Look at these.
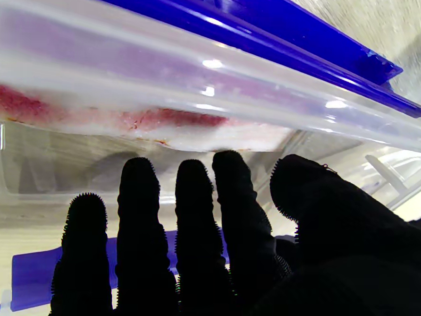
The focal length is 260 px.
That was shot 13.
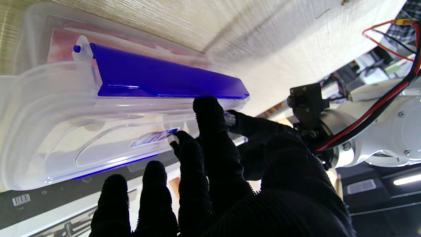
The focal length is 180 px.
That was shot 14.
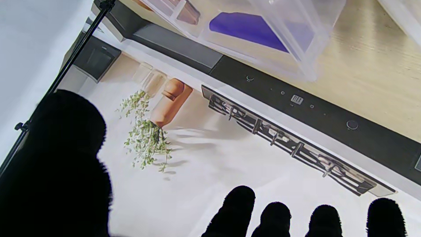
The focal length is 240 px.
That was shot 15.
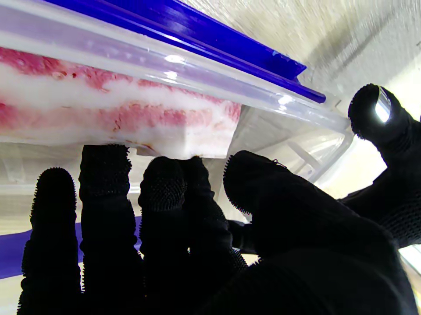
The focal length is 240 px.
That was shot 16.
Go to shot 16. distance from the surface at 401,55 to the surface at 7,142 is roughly 0.331m
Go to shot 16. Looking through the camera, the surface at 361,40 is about 0.205m away.
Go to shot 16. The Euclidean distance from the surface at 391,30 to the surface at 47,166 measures 0.283m.
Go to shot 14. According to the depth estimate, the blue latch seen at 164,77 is 0.116m from the camera.
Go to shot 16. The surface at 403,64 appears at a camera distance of 0.267m.
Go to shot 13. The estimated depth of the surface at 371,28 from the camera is 0.131m.
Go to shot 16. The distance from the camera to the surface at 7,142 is 0.115m.
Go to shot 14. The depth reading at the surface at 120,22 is 0.132m.
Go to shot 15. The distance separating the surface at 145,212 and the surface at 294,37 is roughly 0.573m.
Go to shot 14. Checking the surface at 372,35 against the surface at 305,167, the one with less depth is the surface at 305,167.
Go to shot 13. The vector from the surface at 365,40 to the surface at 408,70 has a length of 0.060m.
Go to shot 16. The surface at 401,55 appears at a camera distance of 0.251m.
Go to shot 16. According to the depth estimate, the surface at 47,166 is 0.136m from the camera.
